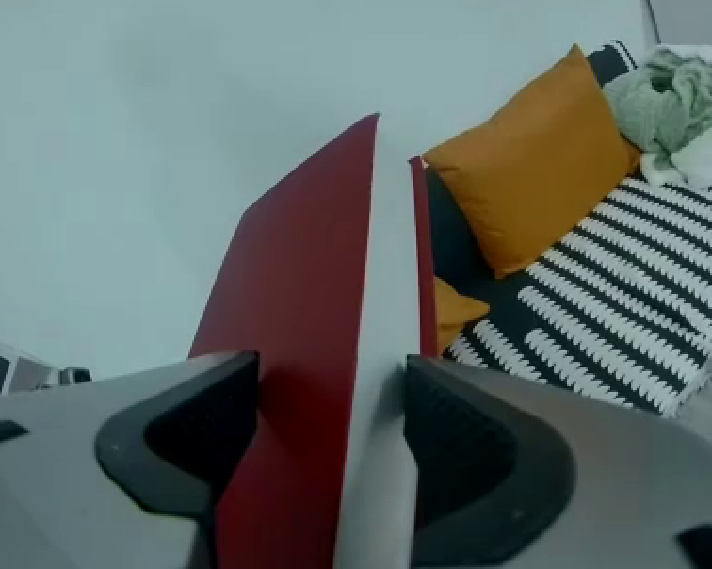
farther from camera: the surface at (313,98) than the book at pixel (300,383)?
Yes.
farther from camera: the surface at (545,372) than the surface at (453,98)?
No.
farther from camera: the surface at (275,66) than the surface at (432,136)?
No.
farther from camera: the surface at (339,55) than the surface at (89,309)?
No.
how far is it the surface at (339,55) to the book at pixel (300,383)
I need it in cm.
70.4 centimeters.
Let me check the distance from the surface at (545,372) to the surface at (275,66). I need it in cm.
84.9 centimeters.
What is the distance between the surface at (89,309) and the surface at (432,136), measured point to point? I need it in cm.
118.9 centimeters.
